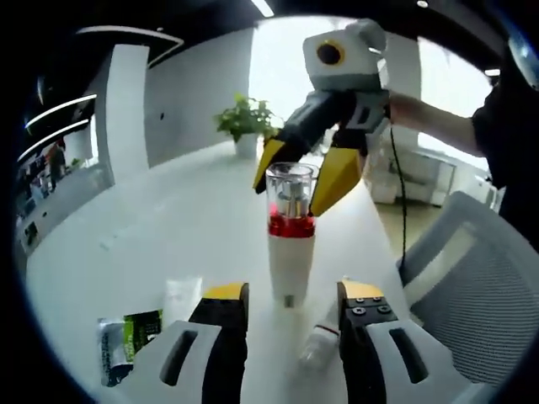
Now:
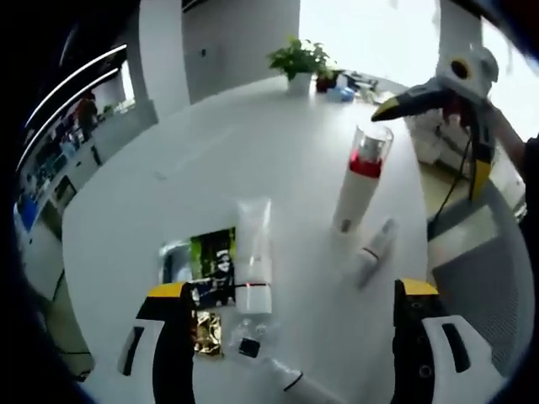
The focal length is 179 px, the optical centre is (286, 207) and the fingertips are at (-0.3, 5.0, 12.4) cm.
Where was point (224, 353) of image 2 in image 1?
out of view
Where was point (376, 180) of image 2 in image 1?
[311, 239]
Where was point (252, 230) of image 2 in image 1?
[178, 313]
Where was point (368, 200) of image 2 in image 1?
[308, 266]
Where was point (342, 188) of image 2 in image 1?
[270, 258]
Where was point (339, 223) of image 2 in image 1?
[281, 299]
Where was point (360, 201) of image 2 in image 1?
[298, 269]
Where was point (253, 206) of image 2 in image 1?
[183, 285]
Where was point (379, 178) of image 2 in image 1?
[314, 235]
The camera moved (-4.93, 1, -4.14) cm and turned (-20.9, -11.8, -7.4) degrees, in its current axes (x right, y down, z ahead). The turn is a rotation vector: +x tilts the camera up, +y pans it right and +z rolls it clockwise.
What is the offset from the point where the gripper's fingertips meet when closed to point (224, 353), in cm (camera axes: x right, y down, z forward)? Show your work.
In image 1: out of view, so can't triangulate
Depth ≈ 14.8 cm
Right of the camera ≈ -7.3 cm
Down from the camera ≈ 17.2 cm
From the fingertips = (right, down, depth) − fingertips = (-7.3, 17.2, 14.8) − (-0.3, 5.0, 12.4) = (-7.0, 12.2, 2.4) cm
Between the fingers? no
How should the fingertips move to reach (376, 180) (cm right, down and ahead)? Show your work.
In image 1: (311, 239)
Lens distortion: too large to triangulate
Depth ≈ 17.1 cm
Right of the camera ≈ 9.6 cm
Down from the camera ≈ -2.8 cm
From the fingertips = (right, down, depth) − fingertips = (9.6, -2.8, 17.1) − (-0.3, 5.0, 12.4) = (9.9, -7.8, 4.7) cm
Between the fingers? no
